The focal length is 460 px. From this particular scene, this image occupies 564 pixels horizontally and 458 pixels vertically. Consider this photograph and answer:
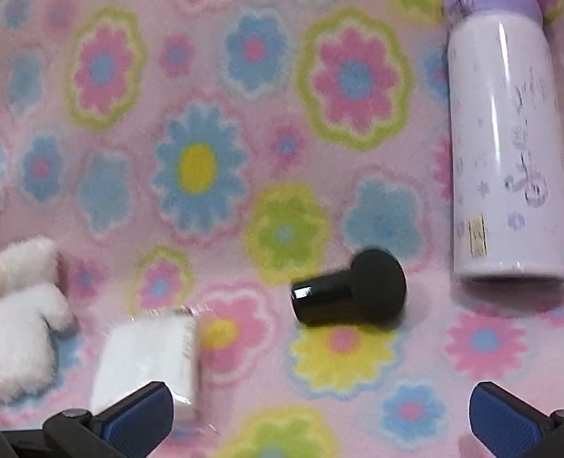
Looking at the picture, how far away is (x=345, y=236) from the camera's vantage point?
260 mm

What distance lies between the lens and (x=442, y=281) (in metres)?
0.240

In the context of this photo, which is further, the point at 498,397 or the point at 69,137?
the point at 69,137

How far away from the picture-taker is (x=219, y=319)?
25.1 centimetres

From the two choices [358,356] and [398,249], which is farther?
[398,249]

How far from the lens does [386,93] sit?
0.256m

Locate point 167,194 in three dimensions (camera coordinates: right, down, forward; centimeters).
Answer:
(-7.1, -2.2, 28.0)

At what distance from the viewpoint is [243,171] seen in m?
0.270

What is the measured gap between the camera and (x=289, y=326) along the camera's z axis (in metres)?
0.237

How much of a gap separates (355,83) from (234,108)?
0.072 m

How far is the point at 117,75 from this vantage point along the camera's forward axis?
0.920 ft

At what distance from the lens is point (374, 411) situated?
6.95 inches

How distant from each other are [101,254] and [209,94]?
4.86 inches

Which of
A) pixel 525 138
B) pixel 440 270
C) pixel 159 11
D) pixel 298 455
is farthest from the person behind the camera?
pixel 159 11

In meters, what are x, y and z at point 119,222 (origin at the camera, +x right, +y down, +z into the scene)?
(-0.106, -0.006, 0.288)

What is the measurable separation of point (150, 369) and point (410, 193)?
16.6 centimetres

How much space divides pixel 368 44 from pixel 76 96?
19.4cm

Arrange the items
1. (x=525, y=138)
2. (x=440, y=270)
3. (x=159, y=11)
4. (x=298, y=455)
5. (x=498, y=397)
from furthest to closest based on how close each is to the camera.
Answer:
1. (x=159, y=11)
2. (x=440, y=270)
3. (x=525, y=138)
4. (x=298, y=455)
5. (x=498, y=397)

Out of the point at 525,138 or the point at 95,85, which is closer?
the point at 525,138

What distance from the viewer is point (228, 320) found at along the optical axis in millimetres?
248

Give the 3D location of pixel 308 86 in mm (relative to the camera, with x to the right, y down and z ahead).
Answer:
(14, -83, 260)

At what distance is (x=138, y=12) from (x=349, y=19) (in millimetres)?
136

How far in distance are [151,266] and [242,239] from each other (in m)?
0.063
